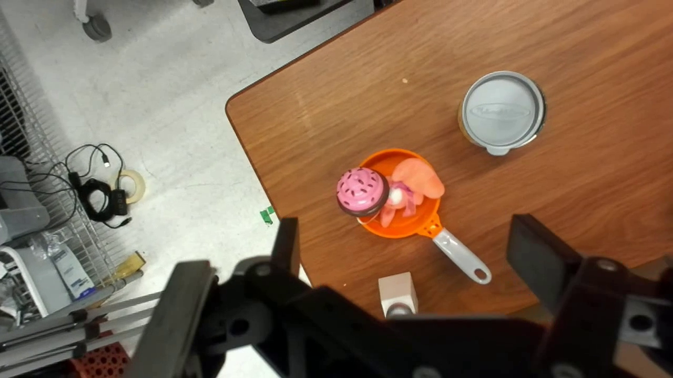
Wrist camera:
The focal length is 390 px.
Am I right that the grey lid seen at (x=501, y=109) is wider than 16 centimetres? No
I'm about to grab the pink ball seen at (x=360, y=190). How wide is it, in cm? It's about 4.7 centimetres across.
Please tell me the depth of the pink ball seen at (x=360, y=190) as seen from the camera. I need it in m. About 0.340 metres.
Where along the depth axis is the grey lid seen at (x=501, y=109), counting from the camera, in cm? Around 33.1 centimetres.
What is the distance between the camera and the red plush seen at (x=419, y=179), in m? Depth: 0.358 metres.
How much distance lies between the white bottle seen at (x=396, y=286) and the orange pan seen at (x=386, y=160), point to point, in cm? Straight line: 12.7 centimetres.
